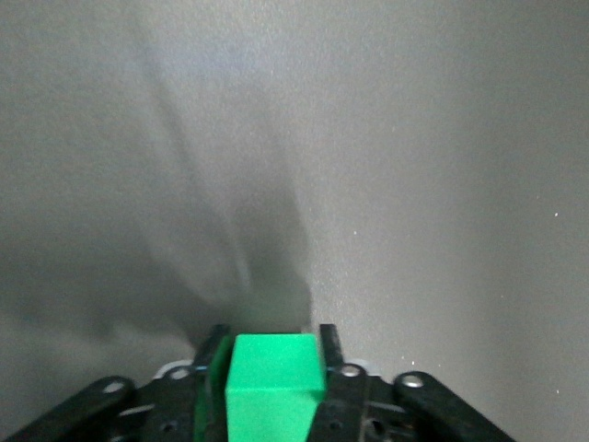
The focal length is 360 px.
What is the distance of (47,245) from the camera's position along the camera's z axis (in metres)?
0.139

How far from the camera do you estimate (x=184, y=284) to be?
155 mm

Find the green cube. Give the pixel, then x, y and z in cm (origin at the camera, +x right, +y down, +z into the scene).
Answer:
(273,388), at (-0.8, 5.7, 12.5)

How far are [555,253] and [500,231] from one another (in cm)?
4.2

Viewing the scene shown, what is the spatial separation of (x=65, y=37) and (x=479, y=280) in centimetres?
21.5

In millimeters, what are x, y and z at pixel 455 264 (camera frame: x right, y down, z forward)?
(82, 21, 186)

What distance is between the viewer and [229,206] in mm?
152

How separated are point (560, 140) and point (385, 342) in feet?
0.461

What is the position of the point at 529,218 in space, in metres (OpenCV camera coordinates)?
(0.125, -0.003, 0.191)

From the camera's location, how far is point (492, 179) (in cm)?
18.0

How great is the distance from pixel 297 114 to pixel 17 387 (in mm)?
162

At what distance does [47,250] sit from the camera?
13.9 centimetres

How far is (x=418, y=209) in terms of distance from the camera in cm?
17.4

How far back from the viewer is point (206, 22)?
5.36 inches

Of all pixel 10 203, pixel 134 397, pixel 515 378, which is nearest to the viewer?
pixel 134 397

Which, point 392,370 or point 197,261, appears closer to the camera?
point 197,261

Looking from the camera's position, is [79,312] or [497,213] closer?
[79,312]

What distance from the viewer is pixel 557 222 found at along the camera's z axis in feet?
0.643
